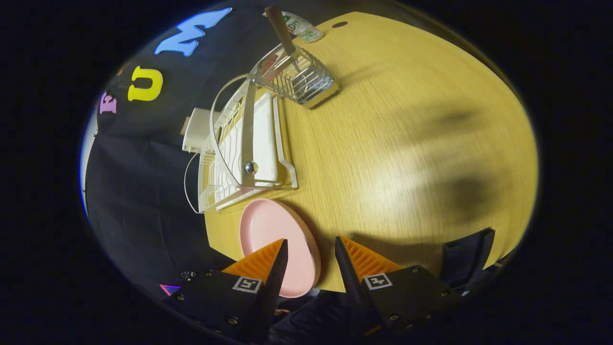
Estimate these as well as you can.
(1) What depth does the camera see the point at 327,116 at?
Solution: 0.198 m
(2) Camera distance of the white box located at 198,129?
Solution: 0.482 m
(3) the depth at the pink plate located at 268,230?
Solution: 0.252 m
